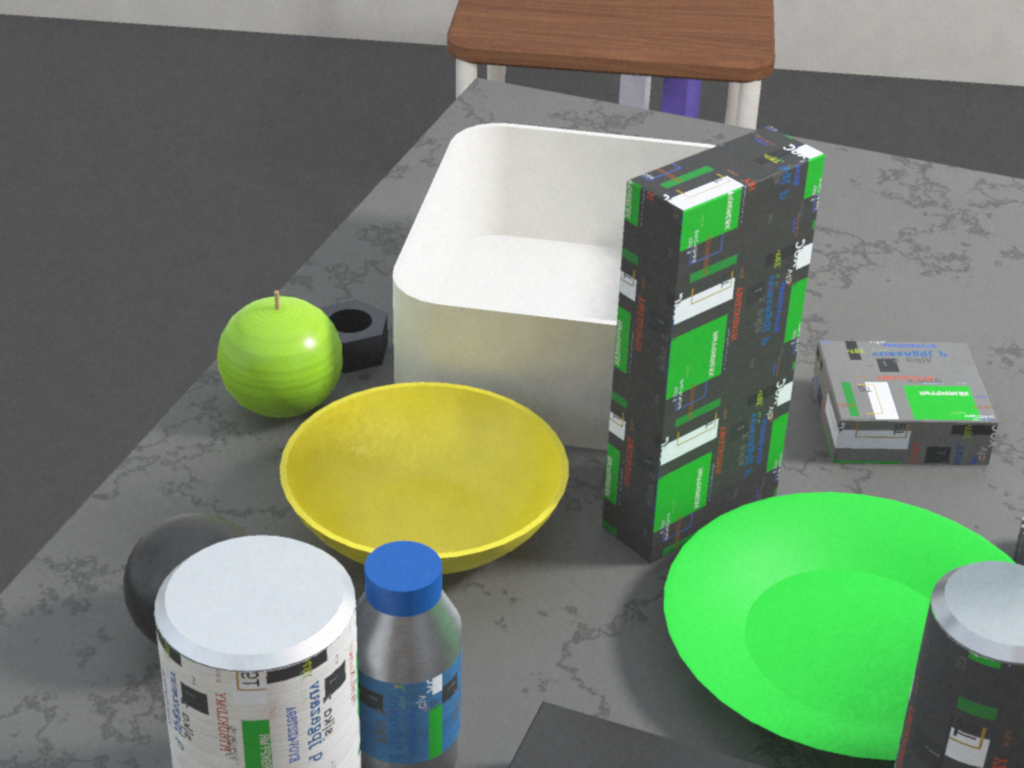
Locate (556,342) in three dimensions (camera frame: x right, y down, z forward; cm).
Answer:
(2.2, -2.1, 88.4)

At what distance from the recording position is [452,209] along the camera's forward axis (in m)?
1.043

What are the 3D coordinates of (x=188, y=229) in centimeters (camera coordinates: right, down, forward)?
(-51.8, -24.8, 283.4)

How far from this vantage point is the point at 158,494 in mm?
877

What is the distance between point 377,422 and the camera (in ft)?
2.930

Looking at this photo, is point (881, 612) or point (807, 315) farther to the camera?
point (807, 315)

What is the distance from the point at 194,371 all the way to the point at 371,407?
1.661 m

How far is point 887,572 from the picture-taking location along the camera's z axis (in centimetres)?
83.5

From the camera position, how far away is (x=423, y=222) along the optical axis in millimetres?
958

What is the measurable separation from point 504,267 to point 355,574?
0.935 ft

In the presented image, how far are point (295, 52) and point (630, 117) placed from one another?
2263 millimetres

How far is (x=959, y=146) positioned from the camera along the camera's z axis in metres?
3.145

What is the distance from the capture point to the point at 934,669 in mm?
632

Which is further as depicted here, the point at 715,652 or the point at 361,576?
the point at 361,576

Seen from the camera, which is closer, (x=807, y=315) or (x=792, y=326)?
(x=792, y=326)

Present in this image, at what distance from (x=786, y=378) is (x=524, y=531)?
0.488ft

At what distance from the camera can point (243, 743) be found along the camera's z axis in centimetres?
64.9

